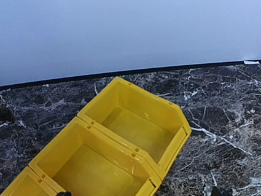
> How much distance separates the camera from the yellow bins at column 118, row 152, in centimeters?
~32.6 centimeters
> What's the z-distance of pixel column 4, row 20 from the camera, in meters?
~0.393 meters
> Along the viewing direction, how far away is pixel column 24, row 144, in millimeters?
~403 millimeters
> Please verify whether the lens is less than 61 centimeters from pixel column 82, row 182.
yes
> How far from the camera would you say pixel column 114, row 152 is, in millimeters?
~335 millimeters
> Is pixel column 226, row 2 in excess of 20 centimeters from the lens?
yes
